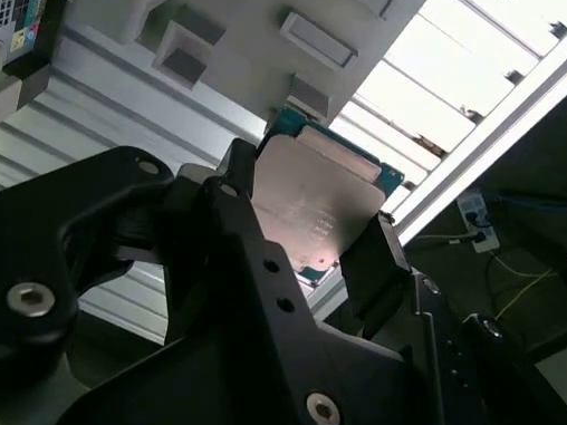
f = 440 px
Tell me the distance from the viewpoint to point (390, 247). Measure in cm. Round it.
13 centimeters
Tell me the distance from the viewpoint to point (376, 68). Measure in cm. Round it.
34 centimeters
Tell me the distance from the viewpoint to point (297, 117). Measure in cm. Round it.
13 centimeters
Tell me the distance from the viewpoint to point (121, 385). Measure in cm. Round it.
6 centimeters
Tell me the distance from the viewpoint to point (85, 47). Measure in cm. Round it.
35 centimeters
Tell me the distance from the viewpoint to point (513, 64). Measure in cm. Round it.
33 centimeters
